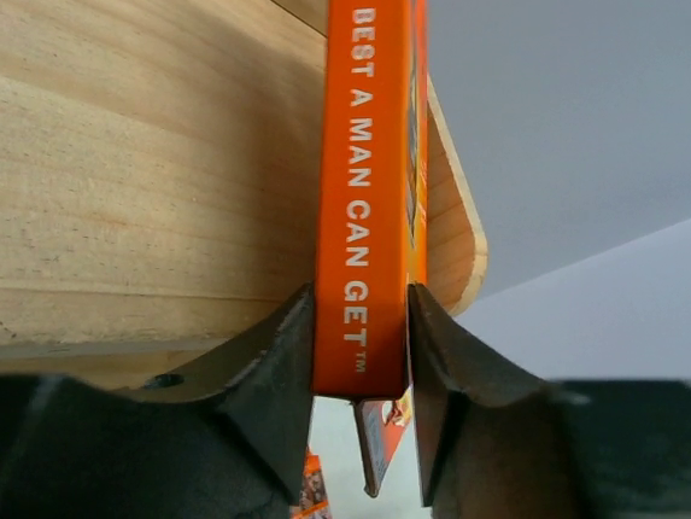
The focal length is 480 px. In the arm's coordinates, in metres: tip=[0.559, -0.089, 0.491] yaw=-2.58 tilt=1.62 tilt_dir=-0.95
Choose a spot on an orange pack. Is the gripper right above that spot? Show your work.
Orange pack: pixel (370, 246)
Where the gripper would land: (367, 289)
Gap right in the picture ≈ -0.017 m
Gap up in the picture ≈ -0.004 m
Picture right, in the arm's axes = (cos(yaw), sin(yaw)) = (cos(-2.58), sin(-2.58)) = (-0.846, -0.533)
Picture up, in the arm's axes = (-sin(yaw), cos(yaw)) = (0.533, -0.846)
Move = gap right · picture right + gap up · picture up = -0.017 · (-0.846, -0.533) + (-0.004) · (0.533, -0.846) = (0.012, 0.012) m
Goal = tip + move = (0.559, -0.089) + (0.012, 0.012) = (0.571, -0.077) m
Length of the move = √(0.012² + 0.012²) = 0.017 m
Lined up (within 0.02 m)? 0.017 < 0.02, so yes
